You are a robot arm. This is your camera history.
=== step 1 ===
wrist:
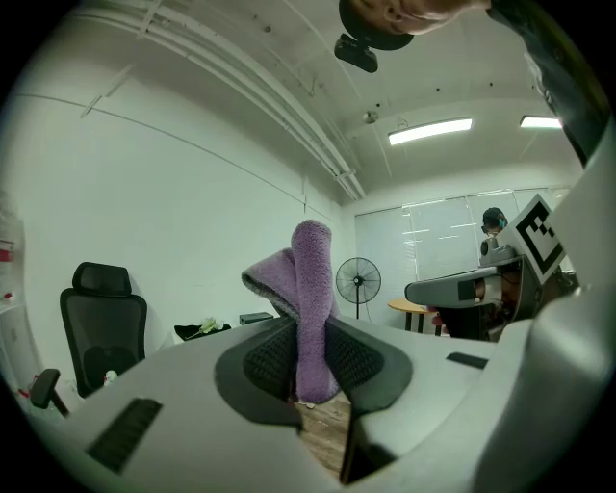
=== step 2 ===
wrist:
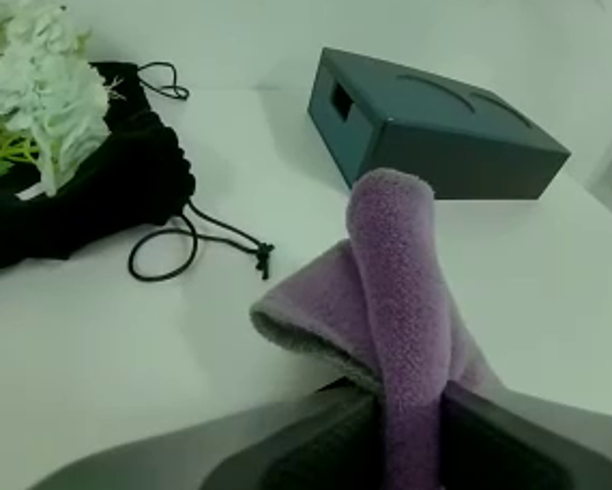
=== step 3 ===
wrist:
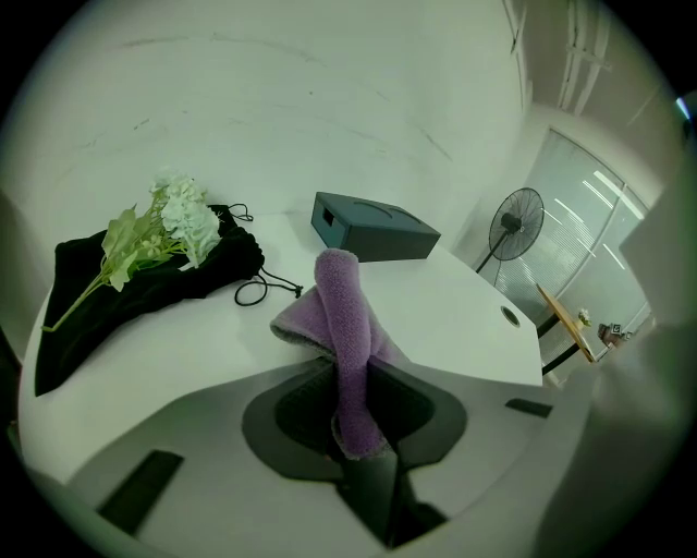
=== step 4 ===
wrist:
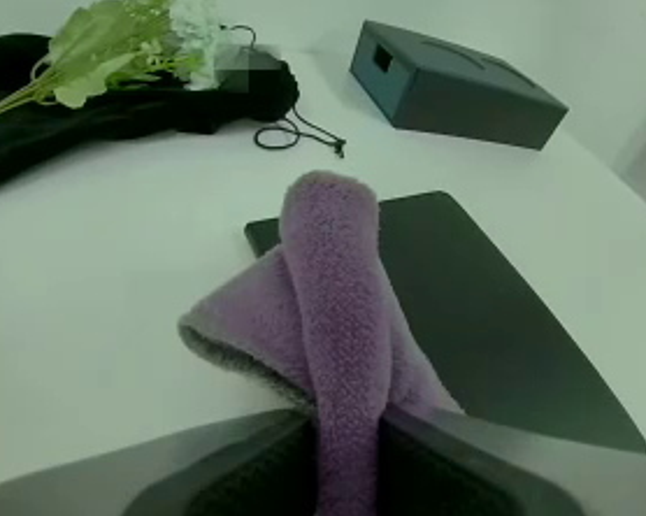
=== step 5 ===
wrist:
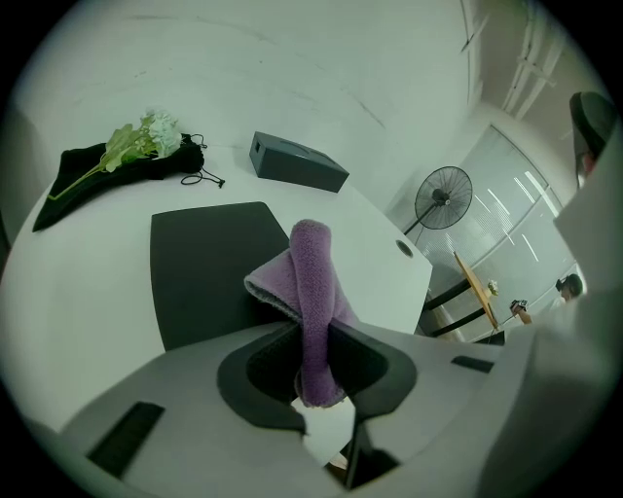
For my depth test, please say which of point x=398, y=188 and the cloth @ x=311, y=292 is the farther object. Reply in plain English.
Point x=398, y=188 is farther.
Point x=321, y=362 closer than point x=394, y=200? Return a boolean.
True
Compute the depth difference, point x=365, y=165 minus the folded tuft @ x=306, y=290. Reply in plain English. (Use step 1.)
by 258 centimetres
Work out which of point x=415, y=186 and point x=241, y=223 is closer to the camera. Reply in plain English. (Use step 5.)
That's point x=241, y=223.
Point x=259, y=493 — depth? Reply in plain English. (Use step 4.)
7 centimetres.
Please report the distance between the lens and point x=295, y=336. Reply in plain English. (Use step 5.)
I'd say 9 centimetres.
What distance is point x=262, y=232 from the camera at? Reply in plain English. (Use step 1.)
137 centimetres, roughly.
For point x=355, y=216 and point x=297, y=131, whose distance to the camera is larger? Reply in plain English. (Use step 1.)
Looks like point x=355, y=216.
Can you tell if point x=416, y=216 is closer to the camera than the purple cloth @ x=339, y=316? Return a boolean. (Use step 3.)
False
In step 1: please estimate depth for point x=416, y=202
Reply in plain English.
Roughly 213 centimetres.
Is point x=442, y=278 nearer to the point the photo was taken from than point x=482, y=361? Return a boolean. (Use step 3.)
False
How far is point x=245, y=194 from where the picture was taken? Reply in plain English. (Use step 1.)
About 124 centimetres.
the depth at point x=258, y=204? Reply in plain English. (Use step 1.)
It's roughly 135 centimetres from the lens.
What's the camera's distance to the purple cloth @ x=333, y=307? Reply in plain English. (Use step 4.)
The purple cloth @ x=333, y=307 sits about 10 centimetres away.
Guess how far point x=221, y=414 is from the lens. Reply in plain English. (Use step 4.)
Depth: 13 centimetres.
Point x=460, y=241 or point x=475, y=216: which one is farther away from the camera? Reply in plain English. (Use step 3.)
Point x=460, y=241 is deeper.
